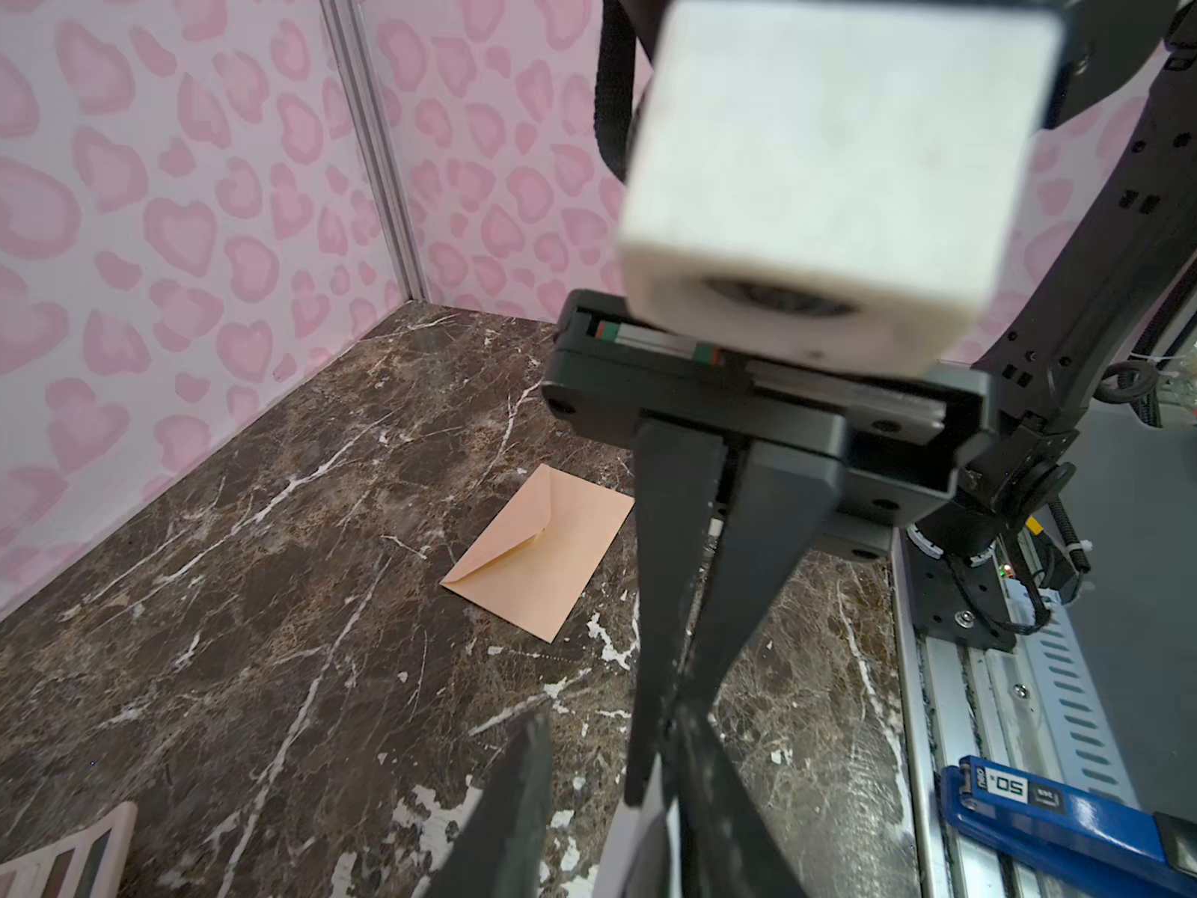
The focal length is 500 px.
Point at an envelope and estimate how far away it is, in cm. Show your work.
Location: (541, 556)
Edge pixels: (495, 614), (577, 477)
Span in pixels = √((577 - 495)² + (614 - 477)²) = 160 px
True span ≈ 15.5 cm
Distance from the camera = focal length · true span / span in pixels = 500 · 15.5 / 160 = 48.4 cm
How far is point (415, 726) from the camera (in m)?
0.35
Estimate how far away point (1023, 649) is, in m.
0.39
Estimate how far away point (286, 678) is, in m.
0.38
